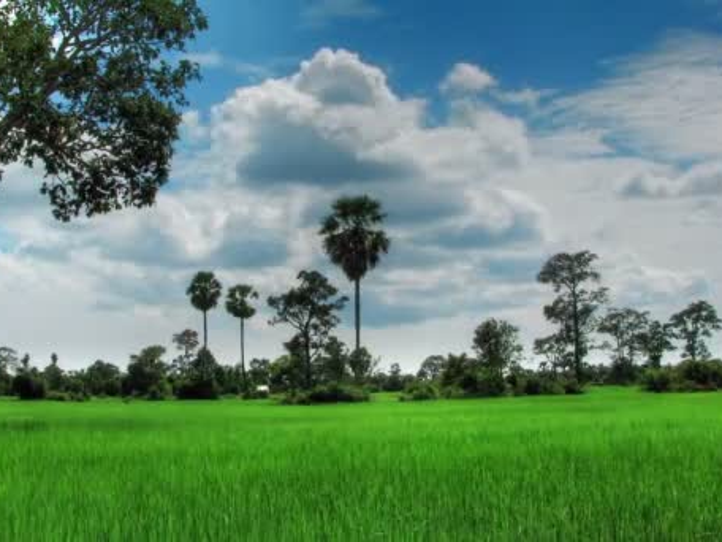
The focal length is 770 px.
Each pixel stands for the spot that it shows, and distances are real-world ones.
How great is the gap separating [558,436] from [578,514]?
30.0 ft

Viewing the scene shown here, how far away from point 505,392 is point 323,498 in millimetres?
65498

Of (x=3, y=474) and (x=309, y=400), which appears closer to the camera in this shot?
(x=3, y=474)

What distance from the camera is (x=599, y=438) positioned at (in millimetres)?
14566

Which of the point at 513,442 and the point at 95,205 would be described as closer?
the point at 513,442

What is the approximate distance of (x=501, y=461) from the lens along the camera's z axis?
10.4 m

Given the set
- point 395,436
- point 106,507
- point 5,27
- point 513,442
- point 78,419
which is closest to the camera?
point 106,507

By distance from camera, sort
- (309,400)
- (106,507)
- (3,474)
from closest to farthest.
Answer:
1. (106,507)
2. (3,474)
3. (309,400)

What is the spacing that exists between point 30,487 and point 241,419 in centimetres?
2384

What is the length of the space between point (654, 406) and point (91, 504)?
33075mm

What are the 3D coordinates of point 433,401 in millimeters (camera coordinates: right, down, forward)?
(5558, 10113, 60044)

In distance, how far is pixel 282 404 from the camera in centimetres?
6311

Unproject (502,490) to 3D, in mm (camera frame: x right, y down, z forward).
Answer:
(1381, 2141, 7593)

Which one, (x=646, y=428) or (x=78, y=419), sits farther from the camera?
(x=78, y=419)

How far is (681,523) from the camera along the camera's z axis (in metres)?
6.08

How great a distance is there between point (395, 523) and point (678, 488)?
3.22 metres

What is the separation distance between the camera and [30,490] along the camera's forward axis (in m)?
8.56

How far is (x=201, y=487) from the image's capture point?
8.44 m

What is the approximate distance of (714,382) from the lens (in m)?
70.2

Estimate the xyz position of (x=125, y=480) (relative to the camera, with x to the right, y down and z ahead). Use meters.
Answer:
(-2.85, 2.54, 9.28)

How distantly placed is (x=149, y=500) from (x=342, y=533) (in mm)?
2716

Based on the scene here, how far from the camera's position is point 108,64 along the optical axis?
23568 millimetres

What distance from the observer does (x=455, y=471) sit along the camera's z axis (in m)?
9.41
